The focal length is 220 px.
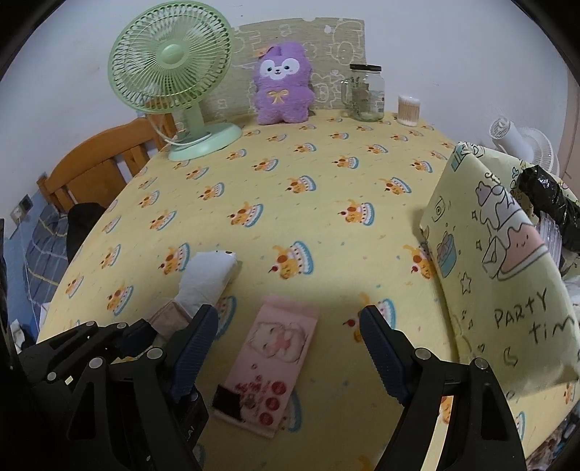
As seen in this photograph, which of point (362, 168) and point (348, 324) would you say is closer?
point (348, 324)

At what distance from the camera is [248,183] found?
277 millimetres

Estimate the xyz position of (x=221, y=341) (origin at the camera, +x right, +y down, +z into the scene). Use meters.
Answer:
(-0.047, 0.065, 0.143)

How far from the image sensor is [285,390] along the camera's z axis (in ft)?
0.361

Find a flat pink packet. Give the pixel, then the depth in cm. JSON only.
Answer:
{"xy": [275, 355], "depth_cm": 12.4}

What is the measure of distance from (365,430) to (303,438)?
0.037 metres

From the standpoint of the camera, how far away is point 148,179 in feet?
1.167

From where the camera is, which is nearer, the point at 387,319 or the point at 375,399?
the point at 375,399

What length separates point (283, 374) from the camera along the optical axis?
0.116m

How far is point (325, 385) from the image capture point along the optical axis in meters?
0.116

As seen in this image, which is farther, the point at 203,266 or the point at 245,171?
the point at 245,171

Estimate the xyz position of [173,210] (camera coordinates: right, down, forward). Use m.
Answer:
(-0.149, -0.051, 0.261)

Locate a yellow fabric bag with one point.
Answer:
[500,275]

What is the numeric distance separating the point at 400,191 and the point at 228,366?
0.249 m

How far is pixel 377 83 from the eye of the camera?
354 millimetres

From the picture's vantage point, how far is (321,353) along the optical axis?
0.430ft

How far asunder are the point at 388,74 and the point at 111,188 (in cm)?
101.3

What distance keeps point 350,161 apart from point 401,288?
0.676ft

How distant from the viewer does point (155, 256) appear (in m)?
0.209
